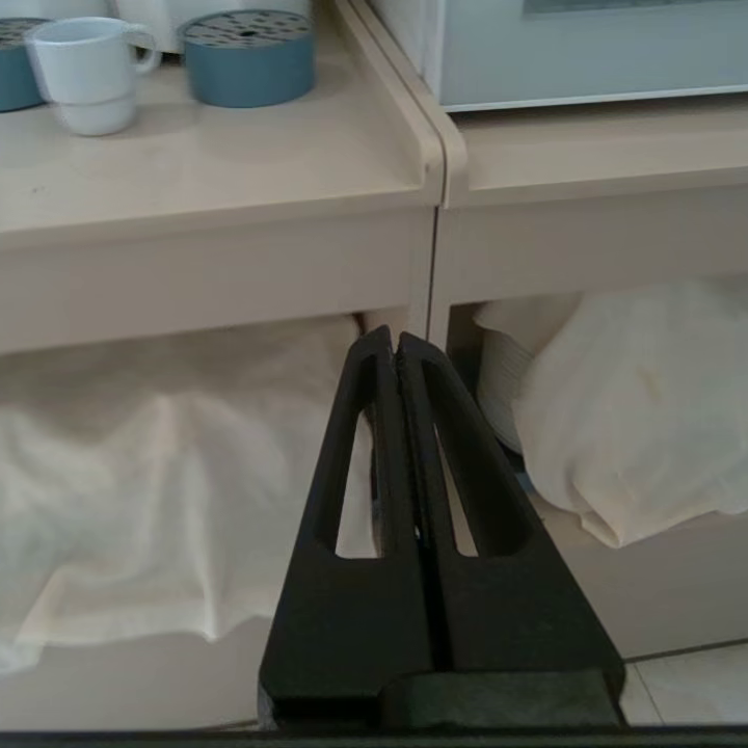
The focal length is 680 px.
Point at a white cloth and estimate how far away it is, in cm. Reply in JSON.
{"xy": [702, 380], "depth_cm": 78.7}
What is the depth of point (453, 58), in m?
0.513
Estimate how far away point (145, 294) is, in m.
0.497
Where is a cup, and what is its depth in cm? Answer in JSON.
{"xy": [83, 53], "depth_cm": 51.1}
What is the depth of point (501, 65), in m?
0.521
